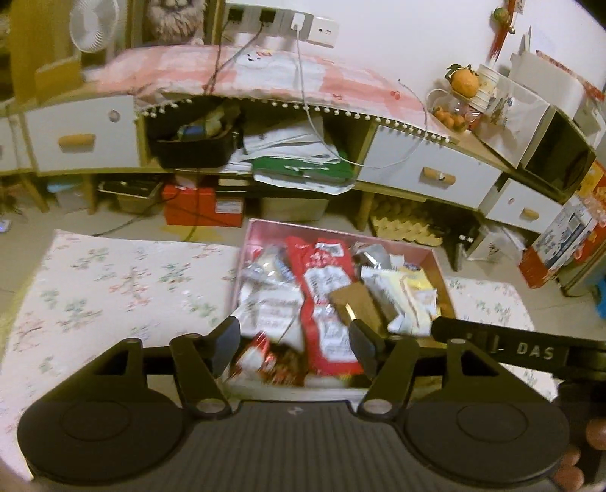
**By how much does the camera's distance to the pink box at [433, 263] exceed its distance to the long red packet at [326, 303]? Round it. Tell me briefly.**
Around 11 cm, I think.

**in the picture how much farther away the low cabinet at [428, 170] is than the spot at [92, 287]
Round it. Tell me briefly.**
Estimated 41 cm.

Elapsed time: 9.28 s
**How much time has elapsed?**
The elapsed time is 9.28 s.

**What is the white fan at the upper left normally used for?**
Blowing air to cool people

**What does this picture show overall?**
A black gripper is held in front of an open box of assorted packets on a flower-patterned cloth, with a low cabinet along the wall behind.

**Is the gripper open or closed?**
Open

